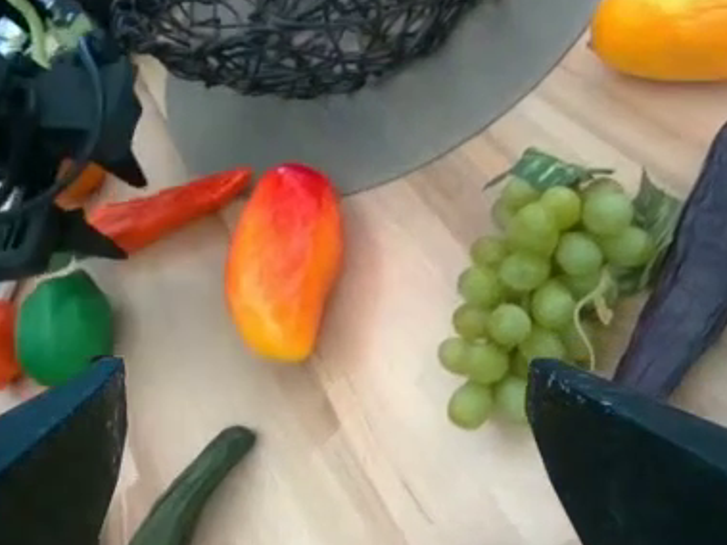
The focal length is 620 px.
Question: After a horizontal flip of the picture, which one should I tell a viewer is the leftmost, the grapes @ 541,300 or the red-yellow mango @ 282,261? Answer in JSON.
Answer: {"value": "the grapes"}

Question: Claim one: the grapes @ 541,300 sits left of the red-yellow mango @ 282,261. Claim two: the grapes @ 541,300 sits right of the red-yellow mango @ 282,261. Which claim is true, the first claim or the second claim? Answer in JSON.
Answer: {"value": "the second claim"}

